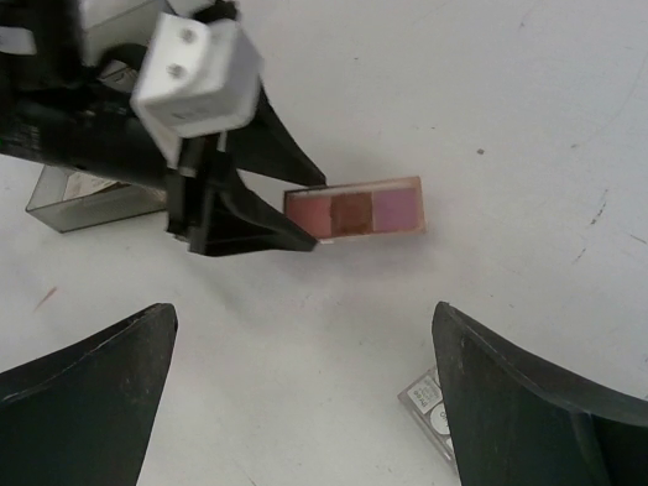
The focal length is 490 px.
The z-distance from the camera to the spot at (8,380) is 3.4 inches.
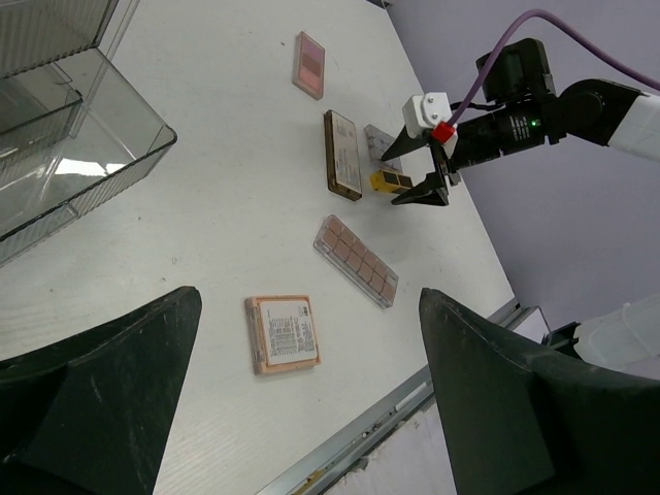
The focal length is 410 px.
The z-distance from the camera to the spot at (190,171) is 15.3 inches.
